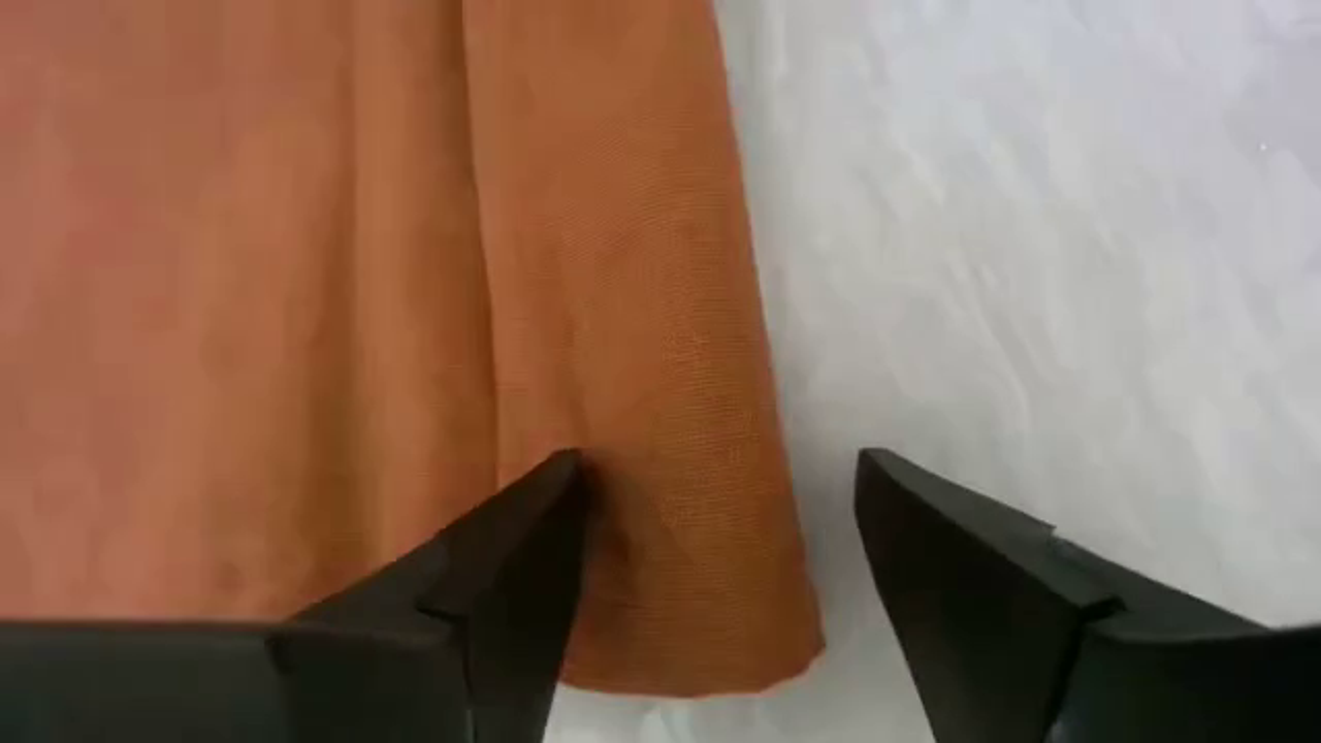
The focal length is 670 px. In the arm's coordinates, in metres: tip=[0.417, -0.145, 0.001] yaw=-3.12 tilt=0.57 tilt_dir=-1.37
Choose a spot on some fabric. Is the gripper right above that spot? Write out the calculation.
Fabric: pixel (378, 277)
Going straight down, the gripper lands at: (727, 494)
Error right in the image ≈ -0.065 m
Error up in the image ≈ 0.041 m
Image right, in the arm's axes = (cos(yaw), sin(yaw)) = (cos(-3.12), sin(-3.12)) = (-1.000, -0.022)
Image up, in the arm's axes = (-sin(yaw), cos(yaw)) = (0.022, -1.000)
Move = error right × image right + error up × image up = -0.065 × (-1.000, -0.022) + 0.041 × (0.022, -1.000) = (0.066, -0.040) m
Target = tip + move = (0.417, -0.145) + (0.066, -0.040) = (0.483, -0.185) m
Distance to move = √(0.066² + (-0.040)²) = 0.077 m
Lined up (within 0.02 m)? 0.077 ≥ 0.02, so no
